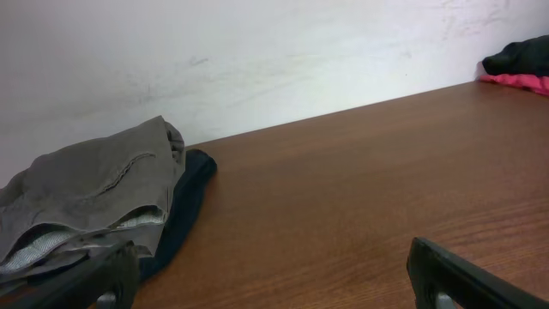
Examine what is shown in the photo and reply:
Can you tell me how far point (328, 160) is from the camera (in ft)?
1.528

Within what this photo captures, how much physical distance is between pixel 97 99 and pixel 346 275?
551mm

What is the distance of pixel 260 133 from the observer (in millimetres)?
607

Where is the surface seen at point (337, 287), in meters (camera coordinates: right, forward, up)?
(0.060, 0.265, -0.126)

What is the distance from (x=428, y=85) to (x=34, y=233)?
75.7 cm

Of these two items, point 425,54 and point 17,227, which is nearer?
point 17,227

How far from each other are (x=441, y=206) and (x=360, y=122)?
277 millimetres

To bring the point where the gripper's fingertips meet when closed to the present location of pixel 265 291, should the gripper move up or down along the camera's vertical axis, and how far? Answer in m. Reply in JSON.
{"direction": "down", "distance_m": 0.101}

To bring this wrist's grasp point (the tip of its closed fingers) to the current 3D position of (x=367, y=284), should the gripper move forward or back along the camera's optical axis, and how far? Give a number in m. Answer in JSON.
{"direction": "forward", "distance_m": 0.167}

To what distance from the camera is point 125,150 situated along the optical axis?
1.278ft

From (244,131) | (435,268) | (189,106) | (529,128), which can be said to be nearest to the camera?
(435,268)

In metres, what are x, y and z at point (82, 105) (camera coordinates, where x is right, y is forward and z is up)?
(-0.380, 0.545, 0.099)

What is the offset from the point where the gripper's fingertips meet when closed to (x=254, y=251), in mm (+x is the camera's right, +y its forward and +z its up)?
(-23, 225, -77)

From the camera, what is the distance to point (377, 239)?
0.306 m

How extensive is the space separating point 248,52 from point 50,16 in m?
0.342

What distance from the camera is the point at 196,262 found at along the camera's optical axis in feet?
1.056

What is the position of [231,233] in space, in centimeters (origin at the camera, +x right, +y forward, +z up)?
(-5.6, 35.4, -9.9)

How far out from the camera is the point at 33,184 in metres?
0.374

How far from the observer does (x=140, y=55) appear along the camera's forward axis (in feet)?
1.715

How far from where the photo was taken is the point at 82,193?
0.360 metres

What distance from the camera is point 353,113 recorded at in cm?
61.7

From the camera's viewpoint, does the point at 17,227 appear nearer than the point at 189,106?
Yes

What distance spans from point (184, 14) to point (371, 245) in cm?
49.0

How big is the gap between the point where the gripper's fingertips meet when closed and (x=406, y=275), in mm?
224

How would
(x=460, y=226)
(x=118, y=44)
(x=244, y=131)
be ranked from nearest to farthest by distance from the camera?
(x=460, y=226), (x=118, y=44), (x=244, y=131)

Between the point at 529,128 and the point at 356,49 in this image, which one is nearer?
the point at 529,128

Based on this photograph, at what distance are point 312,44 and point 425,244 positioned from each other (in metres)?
0.547
